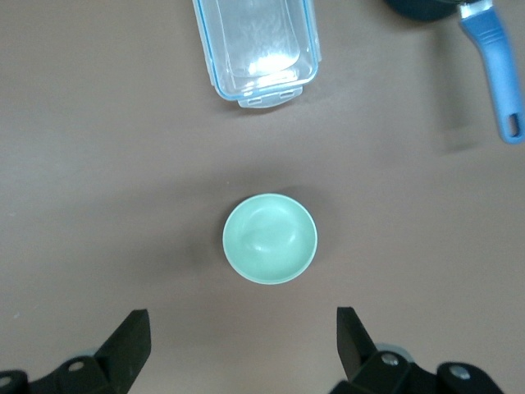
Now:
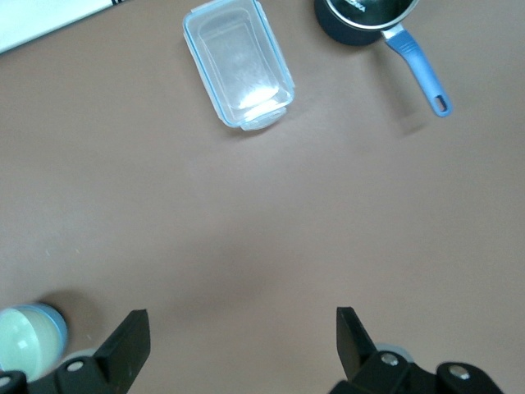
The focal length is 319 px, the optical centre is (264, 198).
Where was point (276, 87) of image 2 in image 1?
[296, 56]
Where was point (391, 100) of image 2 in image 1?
[442, 103]
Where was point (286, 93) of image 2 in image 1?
[308, 68]
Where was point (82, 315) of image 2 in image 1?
[12, 288]
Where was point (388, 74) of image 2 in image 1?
[447, 67]
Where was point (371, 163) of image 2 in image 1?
[395, 179]
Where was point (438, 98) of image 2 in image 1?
[512, 117]
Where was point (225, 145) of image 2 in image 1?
[217, 119]
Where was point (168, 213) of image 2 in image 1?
[131, 190]
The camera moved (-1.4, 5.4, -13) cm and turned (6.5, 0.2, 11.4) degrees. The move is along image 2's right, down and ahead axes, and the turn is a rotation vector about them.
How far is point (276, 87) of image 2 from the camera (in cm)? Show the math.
Same point in image 1: (296, 56)
Lens distortion: small
Without the rotation = (296, 56) rotated by (-6.5, -0.2, -11.4) degrees = (270, 94)
Disparity in y = 94 − 87 = 7 px, too small to triangulate
Depth ≈ 53.8 cm
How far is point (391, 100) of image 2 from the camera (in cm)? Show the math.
Same point in image 1: (442, 103)
Lens distortion: small
Without the rotation = (442, 103) rotated by (-6.5, -0.2, -11.4) degrees = (417, 110)
Disparity in x = 417 − 391 = 26 px
Pixels from centre = 417 − 264 = 153 px
Depth = (focal length × move right − pixels from centre × move ahead) / disparity = (319 × (-1.4) − 153 × (-13)) / 26 = (-446.6 − (-1989)) / 26 = 1542.4 / 26 = 59.3 cm
